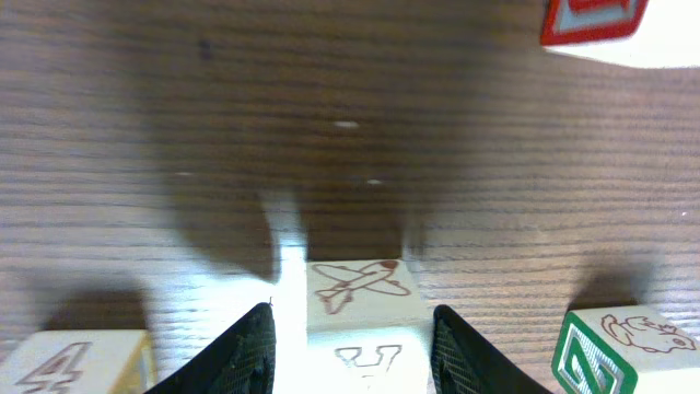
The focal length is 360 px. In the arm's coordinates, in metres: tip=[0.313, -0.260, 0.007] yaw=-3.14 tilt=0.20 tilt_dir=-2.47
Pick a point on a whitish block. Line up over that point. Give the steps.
Whitish block: pixel (370, 321)
Going straight down, the gripper lands at: (349, 323)
Offset right in the picture ≈ 0.004 m
Offset up in the picture ≈ 0.009 m
Picture right, in the arm's axes = (cos(yaw), sin(yaw)) = (cos(-3.14), sin(-3.14)) = (-1.000, -0.002)
Picture up, in the arm's axes = (-sin(yaw), cos(yaw)) = (0.002, -1.000)
Move = offset right · picture right + offset up · picture up = 0.004 · (-1.000, -0.002) + 0.009 · (0.002, -1.000) = (-0.004, -0.009) m
New position = tip + move = (0.313, -0.260) + (-0.004, -0.009) = (0.309, -0.269) m
Distance to move = √((-0.004)² + (-0.009)²) = 0.010 m
Lined up to begin with (within 0.02 m)? 0.010 < 0.02, so yes
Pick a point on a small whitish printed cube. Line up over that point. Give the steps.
Small whitish printed cube: pixel (623, 354)
Going straight down, the gripper lands at: (349, 323)
Offset right in the picture ≈ 0.082 m
Offset up in the picture ≈ -0.014 m
Picture right, in the arm's axes = (cos(yaw), sin(yaw)) = (cos(-3.14), sin(-3.14)) = (-1.000, -0.002)
Picture up, in the arm's axes = (-sin(yaw), cos(yaw)) = (0.002, -1.000)
Move = offset right · picture right + offset up · picture up = 0.082 · (-1.000, -0.002) + (-0.014) · (0.002, -1.000) = (-0.082, 0.014) m
New position = tip + move = (0.313, -0.260) + (-0.082, 0.014) = (0.231, -0.246) m
Distance to move = √((-0.082)² + 0.014²) = 0.083 m
Lined up to begin with (within 0.02 m)? 0.083 ≥ 0.02, so no
